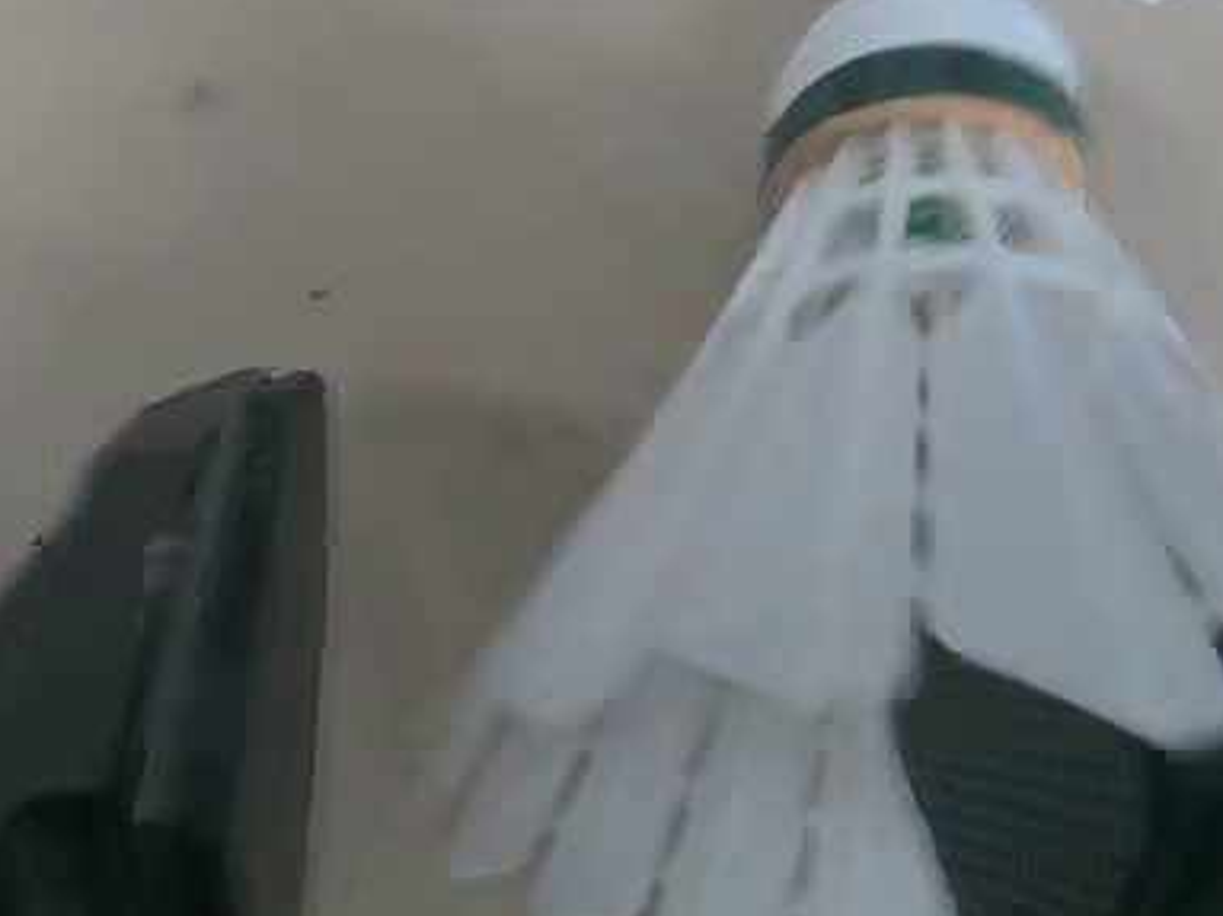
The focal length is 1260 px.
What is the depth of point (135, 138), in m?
0.112
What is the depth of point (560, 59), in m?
0.118
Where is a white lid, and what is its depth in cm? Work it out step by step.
Position in the image: (978, 11)
Endpoints: (796, 51), (1051, 28)
Apparent size = √((1051 - 796)² + (51 - 28)²) = 256 px
Real size ≈ 2.4 cm
Distance = focal length · real size / apparent size = 1260 · 2.4 / 256 = 11.8 cm
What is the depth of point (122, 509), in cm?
7.2
